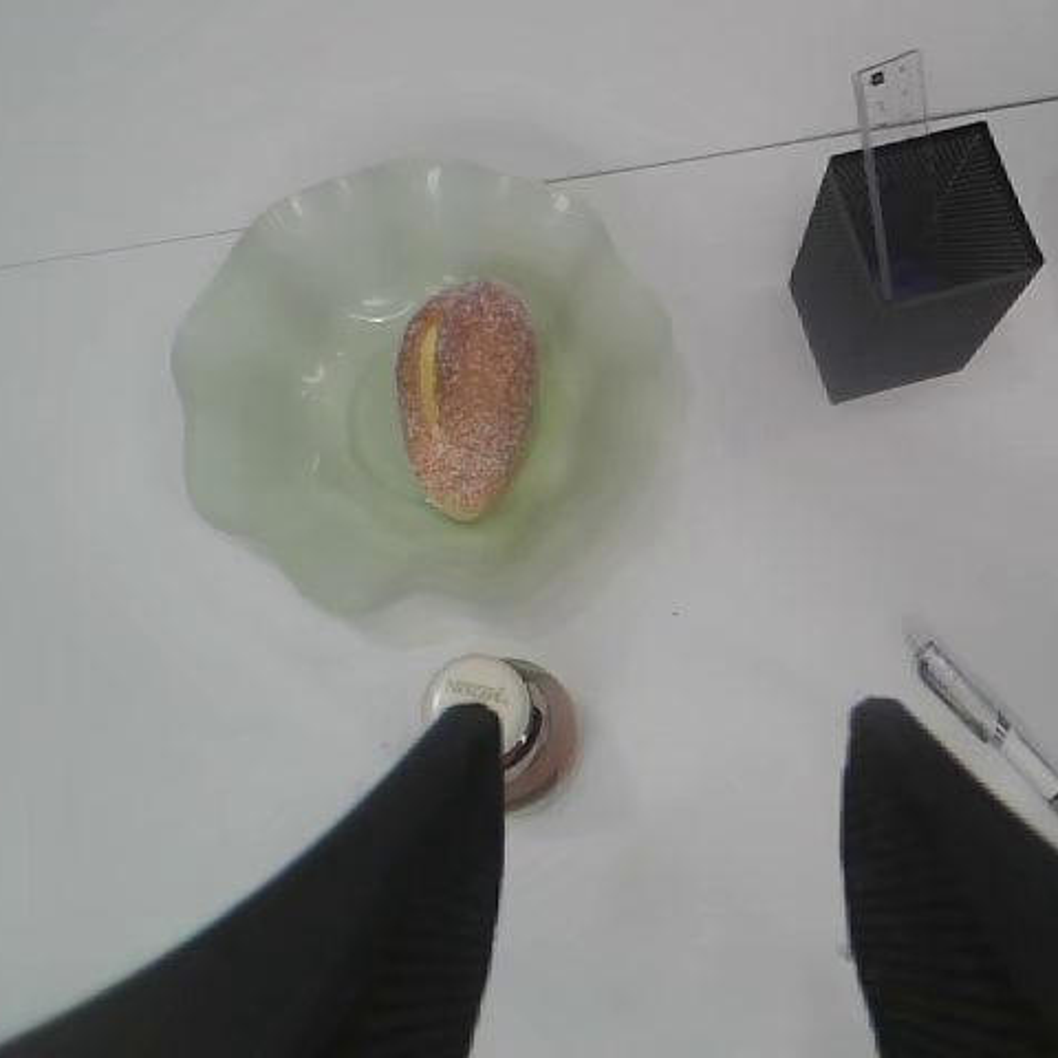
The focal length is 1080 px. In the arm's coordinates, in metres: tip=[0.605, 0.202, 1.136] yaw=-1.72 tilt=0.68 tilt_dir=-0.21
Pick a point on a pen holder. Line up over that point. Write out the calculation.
Pen holder: at (959, 247)
Going straight down, the gripper lands at: (619, 825)
Error right in the picture ≈ 0.155 m
Error up in the picture ≈ 0.262 m
Picture right, in the arm's axes = (cos(yaw), sin(yaw)) = (cos(-1.72), sin(-1.72)) = (-0.149, -0.989)
Picture up, in the arm's axes = (-sin(yaw), cos(yaw)) = (0.989, -0.149)
Move = error right × picture right + error up × picture up = 0.155 × (-0.149, -0.989) + 0.262 × (0.989, -0.149) = (0.236, -0.192) m
Target = tip + move = (0.605, 0.202) + (0.236, -0.192) = (0.841, 0.010) m
Distance to move = √(0.236² + (-0.192)²) = 0.304 m
Already lined up (within 0.02 m)? 0.304 ≥ 0.02, so no
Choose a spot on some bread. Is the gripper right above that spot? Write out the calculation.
Bread: at (466, 369)
Going straight down, the gripper lands at: (619, 825)
Error right in the picture ≈ -0.072 m
Error up in the picture ≈ 0.187 m
Picture right, in the arm's axes = (cos(yaw), sin(yaw)) = (cos(-1.72), sin(-1.72)) = (-0.149, -0.989)
Picture up, in the arm's axes = (-sin(yaw), cos(yaw)) = (0.989, -0.149)
Move = error right × picture right + error up × picture up = -0.072 × (-0.149, -0.989) + 0.187 × (0.989, -0.149) = (0.196, 0.043) m
Target = tip + move = (0.605, 0.202) + (0.196, 0.043) = (0.801, 0.245) m
Distance to move = √(0.196² + 0.043²) = 0.201 m
Lined up (within 0.02 m)? 0.201 ≥ 0.02, so no
